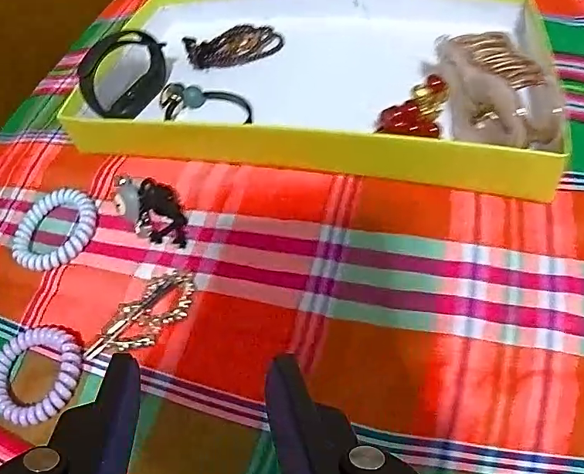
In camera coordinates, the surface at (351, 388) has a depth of 17.5 cm.
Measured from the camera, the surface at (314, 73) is 28.0 cm away.
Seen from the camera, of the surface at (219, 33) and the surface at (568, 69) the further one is the surface at (219, 33).
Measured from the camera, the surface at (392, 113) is 21.8 cm away.
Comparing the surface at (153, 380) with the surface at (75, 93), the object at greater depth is the surface at (75, 93).
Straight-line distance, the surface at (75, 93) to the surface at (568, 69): 31.5 cm.
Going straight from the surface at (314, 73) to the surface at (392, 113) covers 8.2 cm.
